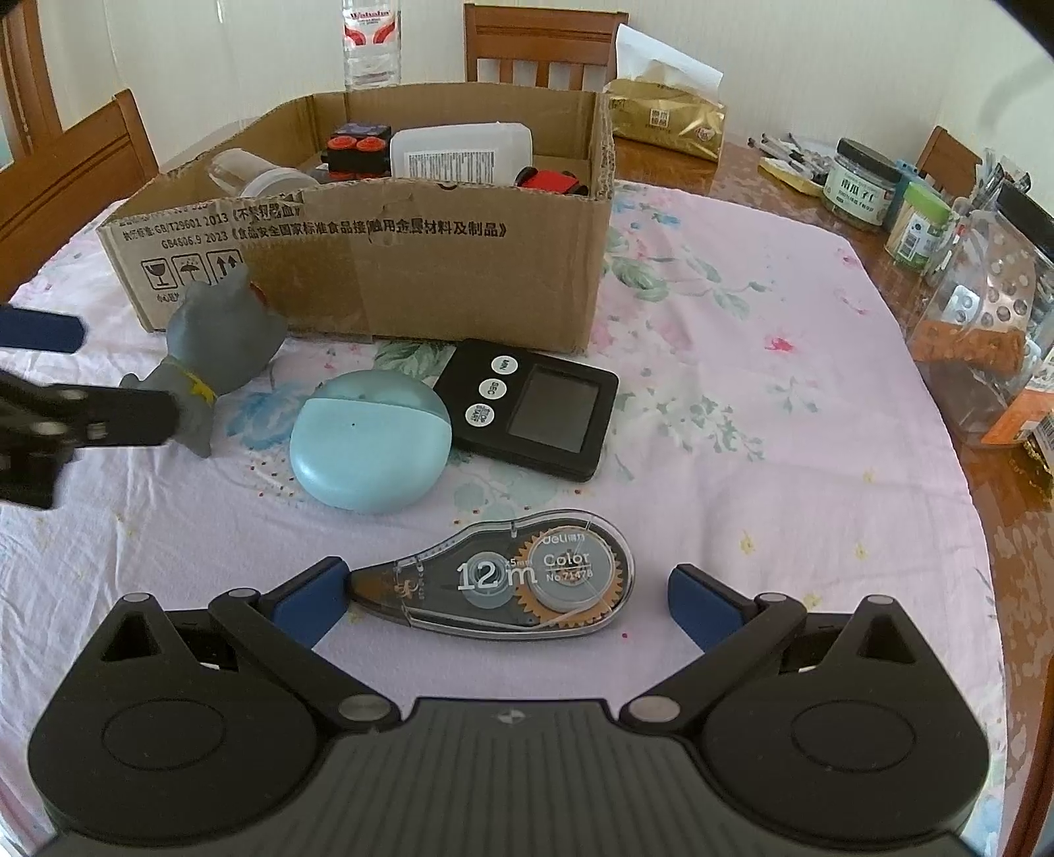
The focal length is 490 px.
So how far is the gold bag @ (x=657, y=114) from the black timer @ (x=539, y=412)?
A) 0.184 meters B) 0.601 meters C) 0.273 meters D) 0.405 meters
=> D
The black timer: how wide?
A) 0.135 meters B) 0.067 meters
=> B
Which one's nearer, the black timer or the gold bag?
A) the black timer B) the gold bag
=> A
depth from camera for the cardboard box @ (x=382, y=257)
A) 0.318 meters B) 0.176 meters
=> B
